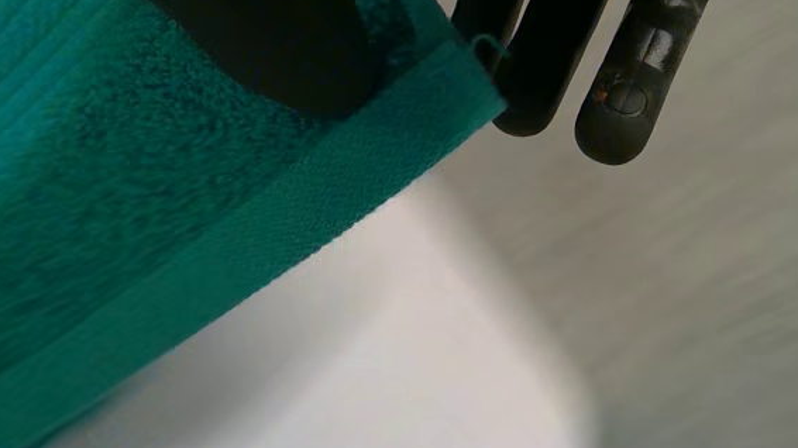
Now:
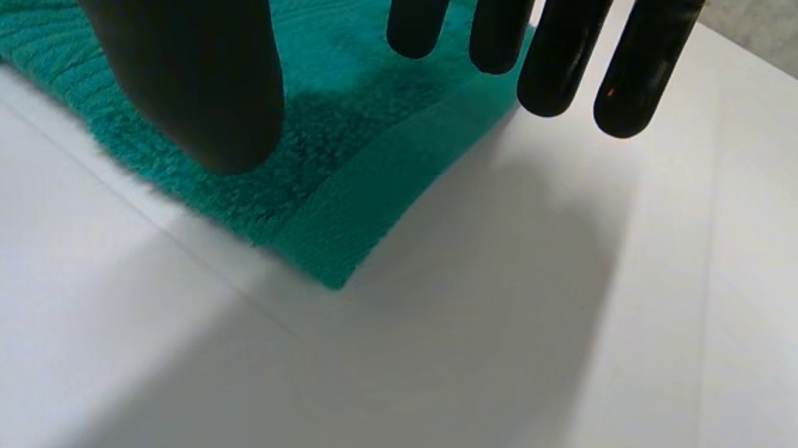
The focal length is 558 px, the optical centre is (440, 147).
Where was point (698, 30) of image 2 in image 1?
[521, 320]
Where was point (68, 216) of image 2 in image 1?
out of view
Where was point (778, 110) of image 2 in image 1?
[541, 441]
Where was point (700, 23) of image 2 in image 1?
[530, 300]
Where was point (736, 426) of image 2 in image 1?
out of view
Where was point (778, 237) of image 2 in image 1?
out of view
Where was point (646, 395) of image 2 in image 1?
out of view
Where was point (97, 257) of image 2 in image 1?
out of view
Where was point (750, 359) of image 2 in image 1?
out of view
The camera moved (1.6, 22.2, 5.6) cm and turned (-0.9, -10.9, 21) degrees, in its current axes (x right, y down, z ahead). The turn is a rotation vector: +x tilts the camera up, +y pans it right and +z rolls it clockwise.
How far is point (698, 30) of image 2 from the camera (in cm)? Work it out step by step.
Same point in image 1: (521, 320)
Lens distortion: small
Without the rotation = (521, 320) rotated by (0.9, 10.9, -21) degrees = (690, 258)
Shift in y = 258 - 30 = 228 px
Pixels from centre = 258 - 147 = 111 px
Depth = (focal length · move down - pixels from centre · move ahead) / shift = (558 · 22.2 - 111 · 5.6) / 228 = (12387.6 - 621.6) / 228 = 11766 / 228 = 51.6 cm
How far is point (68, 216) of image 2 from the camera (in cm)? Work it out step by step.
Same point in image 1: out of view, so can't triangulate
Depth ≈ 11.2 cm
